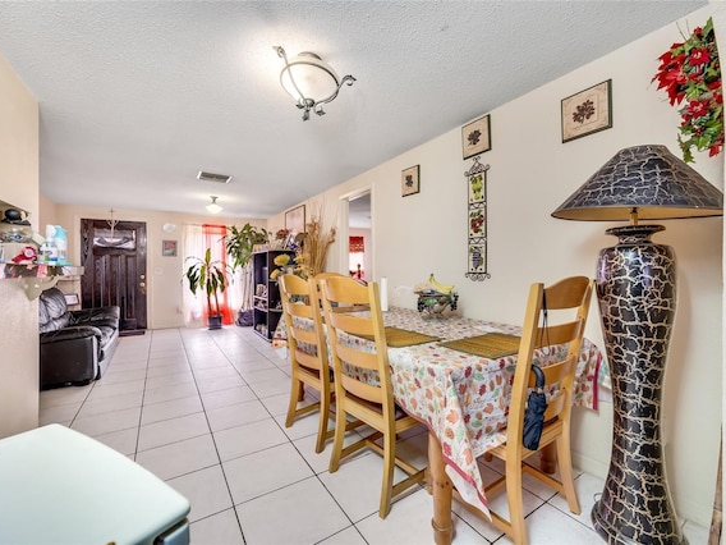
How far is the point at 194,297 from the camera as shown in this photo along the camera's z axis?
6305 mm

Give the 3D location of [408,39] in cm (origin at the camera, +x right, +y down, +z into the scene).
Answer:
(23, -115, 151)

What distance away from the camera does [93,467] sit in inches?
24.1

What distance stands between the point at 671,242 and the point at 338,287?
159cm

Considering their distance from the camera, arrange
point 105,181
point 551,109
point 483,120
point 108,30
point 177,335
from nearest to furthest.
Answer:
point 108,30 < point 551,109 < point 483,120 < point 105,181 < point 177,335

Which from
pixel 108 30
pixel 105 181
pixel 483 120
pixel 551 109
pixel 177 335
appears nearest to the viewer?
pixel 108 30

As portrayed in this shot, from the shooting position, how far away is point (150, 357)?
4175mm

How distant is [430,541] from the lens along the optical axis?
1.25m

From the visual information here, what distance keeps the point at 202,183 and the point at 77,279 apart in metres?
3.23

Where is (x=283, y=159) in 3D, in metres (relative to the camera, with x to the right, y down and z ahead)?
(-0.81, -1.16, 3.21)

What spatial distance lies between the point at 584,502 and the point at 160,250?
23.1 ft

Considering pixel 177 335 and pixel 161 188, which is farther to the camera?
pixel 177 335

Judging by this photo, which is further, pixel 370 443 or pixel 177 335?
pixel 177 335

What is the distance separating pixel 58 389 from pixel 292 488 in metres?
2.93

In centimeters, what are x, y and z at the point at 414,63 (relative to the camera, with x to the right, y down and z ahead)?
(29, -115, 168)

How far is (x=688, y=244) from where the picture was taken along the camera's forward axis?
4.34ft

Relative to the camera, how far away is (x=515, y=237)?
1.98 metres

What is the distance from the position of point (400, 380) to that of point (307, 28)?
166 centimetres

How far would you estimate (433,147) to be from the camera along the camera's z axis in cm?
264

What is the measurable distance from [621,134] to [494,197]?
75cm

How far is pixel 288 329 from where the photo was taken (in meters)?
2.17

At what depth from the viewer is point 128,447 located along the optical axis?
2024 millimetres

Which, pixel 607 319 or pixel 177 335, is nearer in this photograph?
pixel 607 319
